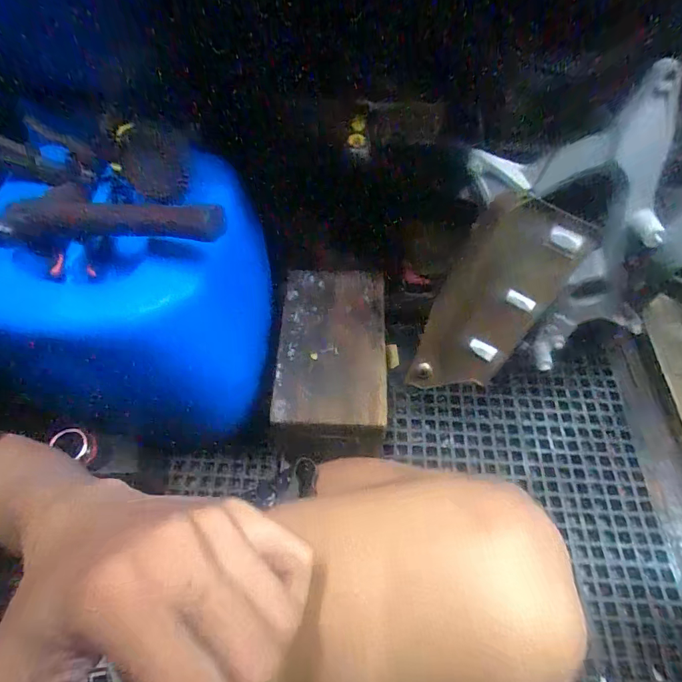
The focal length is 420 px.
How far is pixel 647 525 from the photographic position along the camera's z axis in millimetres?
694

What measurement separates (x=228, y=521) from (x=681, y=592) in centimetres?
79.5

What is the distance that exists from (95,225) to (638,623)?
34.70 inches

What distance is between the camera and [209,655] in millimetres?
129

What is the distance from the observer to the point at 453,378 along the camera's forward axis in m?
0.658

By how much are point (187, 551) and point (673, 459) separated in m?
0.884

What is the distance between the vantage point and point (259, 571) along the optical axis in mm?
164

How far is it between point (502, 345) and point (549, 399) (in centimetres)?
26.3

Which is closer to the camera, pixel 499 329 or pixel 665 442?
pixel 499 329

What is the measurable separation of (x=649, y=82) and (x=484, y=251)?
231mm

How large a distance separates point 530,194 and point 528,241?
57 mm

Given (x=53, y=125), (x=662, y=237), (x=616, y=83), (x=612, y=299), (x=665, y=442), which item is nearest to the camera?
(x=53, y=125)

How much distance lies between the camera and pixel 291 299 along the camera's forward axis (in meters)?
0.678

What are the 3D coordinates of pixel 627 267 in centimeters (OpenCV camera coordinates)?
(39.9, -10.1, 60.5)

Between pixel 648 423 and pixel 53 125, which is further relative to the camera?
pixel 648 423

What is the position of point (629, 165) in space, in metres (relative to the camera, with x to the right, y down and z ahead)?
(0.349, -0.211, 0.528)

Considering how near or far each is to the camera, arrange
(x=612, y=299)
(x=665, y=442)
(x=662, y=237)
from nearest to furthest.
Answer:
(x=662, y=237) → (x=612, y=299) → (x=665, y=442)

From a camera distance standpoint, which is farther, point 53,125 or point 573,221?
point 573,221

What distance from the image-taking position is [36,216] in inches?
16.16

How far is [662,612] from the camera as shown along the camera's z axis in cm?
63.1

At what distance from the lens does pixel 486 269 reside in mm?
582

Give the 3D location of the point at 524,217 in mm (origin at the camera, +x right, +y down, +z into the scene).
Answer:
(222, -148, 523)

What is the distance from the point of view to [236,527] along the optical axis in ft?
0.571
